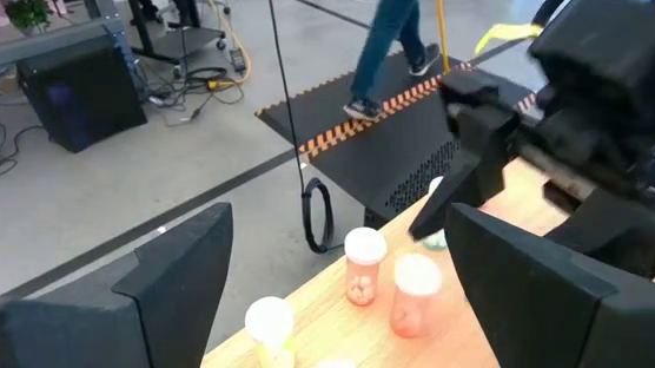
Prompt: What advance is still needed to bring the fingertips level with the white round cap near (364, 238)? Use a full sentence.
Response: Counting only the direction the gripper points, the white round cap near (364, 238) is ahead of the jaw tips by 4.9in.

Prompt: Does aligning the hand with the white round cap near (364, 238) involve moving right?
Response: yes

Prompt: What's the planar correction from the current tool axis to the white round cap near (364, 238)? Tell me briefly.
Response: You'd move 1.2in right and 3.2in down.

